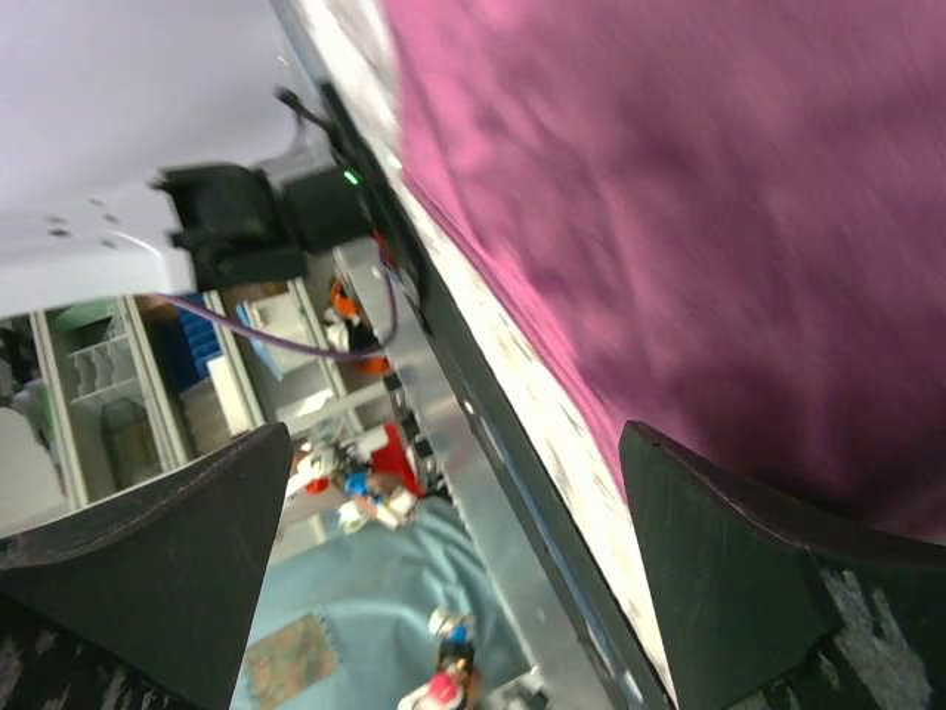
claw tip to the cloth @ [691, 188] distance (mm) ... 80
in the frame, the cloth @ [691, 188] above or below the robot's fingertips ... above
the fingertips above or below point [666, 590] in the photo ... above
